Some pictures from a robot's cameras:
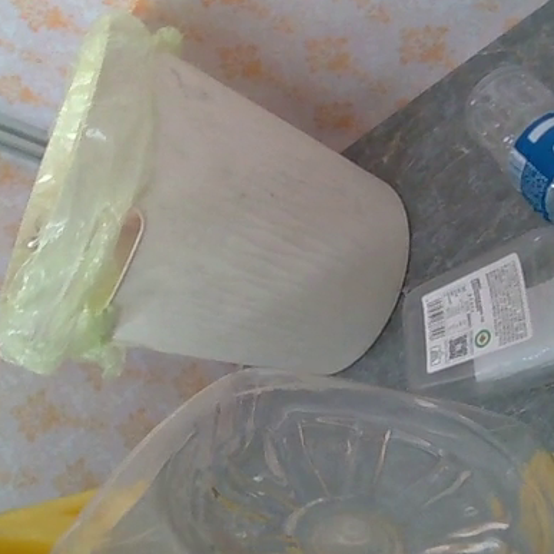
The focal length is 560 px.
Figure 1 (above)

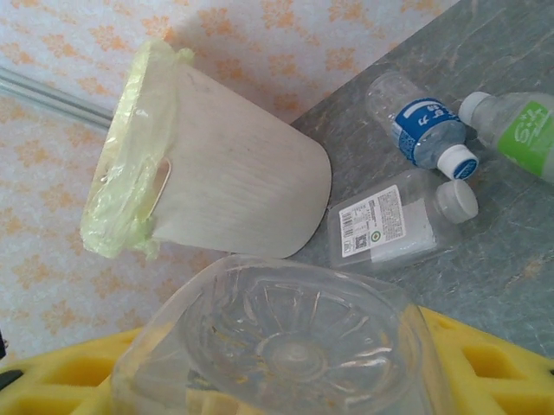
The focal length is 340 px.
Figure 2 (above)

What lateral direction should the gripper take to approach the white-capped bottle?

Right

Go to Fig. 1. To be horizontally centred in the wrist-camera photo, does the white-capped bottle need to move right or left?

Left

